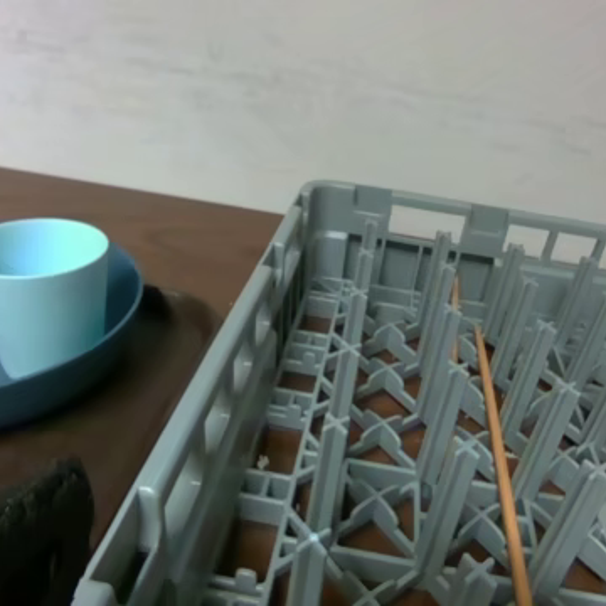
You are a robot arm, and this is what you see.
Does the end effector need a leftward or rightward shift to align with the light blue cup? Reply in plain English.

From the hand's current position, the light blue cup is to the left.

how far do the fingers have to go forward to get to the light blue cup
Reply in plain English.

The gripper's remaining advance to be level with the light blue cup is 24.4 cm.

